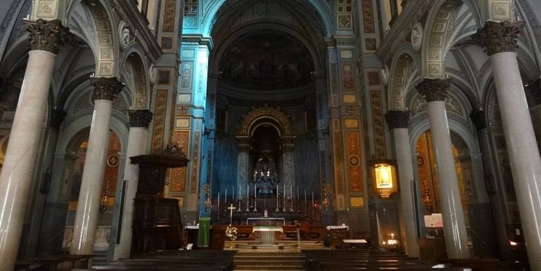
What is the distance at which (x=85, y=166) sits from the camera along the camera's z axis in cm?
783

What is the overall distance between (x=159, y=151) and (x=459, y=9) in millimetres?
9219

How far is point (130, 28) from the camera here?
9312 millimetres

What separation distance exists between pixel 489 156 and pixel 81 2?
15.2m

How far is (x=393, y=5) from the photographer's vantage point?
1098cm

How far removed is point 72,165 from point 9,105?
353cm

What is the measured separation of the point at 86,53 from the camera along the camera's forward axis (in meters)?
13.3

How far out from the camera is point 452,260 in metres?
6.55

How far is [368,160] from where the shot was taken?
10.8 meters

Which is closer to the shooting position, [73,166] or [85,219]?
[85,219]

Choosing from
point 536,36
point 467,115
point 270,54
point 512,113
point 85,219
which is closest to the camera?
point 512,113

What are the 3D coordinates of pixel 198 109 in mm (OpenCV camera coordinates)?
(-3407, -1220, 15609)

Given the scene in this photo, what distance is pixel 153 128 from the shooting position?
10.8 meters

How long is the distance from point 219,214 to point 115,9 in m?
15.4

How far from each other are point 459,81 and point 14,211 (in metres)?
15.4

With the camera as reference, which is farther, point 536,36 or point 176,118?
point 176,118

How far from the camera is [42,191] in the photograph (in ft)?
43.7

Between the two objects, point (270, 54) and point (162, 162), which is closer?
point (162, 162)

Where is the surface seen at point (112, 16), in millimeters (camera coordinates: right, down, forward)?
(-3922, -2948, 8227)

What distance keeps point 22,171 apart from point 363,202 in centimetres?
1151

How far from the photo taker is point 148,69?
10.8 metres

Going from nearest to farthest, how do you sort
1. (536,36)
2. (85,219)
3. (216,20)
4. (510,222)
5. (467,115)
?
(85,219) < (536,36) < (510,222) < (467,115) < (216,20)

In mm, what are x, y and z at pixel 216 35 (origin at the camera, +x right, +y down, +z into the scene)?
(-3415, -6288, 20828)
